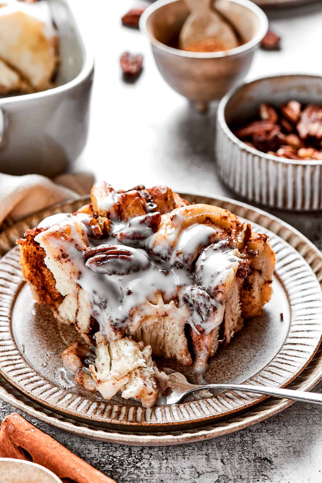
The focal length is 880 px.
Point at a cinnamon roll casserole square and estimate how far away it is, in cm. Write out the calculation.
Pixel: (146, 284)
Edges: (31, 286), (270, 278)
Size in pixels = sqrt((270 - 31)^2 + (286 - 278)^2) = 239 px
True size: about 13.2 cm
Distance = focal length * true size / size in pixels = 880 * 13.2 / 239 = 48.6 cm
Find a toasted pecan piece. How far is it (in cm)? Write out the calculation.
Pixel: (255, 128)
Edges: (234, 133), (274, 123)
Size in pixels = sqrt((274 - 234)^2 + (133 - 123)^2) = 41 px
True size: about 3.0 cm
Distance = focal length * true size / size in pixels = 880 * 3.0 / 41 = 64.4 cm
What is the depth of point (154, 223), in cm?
49.0
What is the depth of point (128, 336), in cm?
47.8
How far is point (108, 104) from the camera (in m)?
0.759
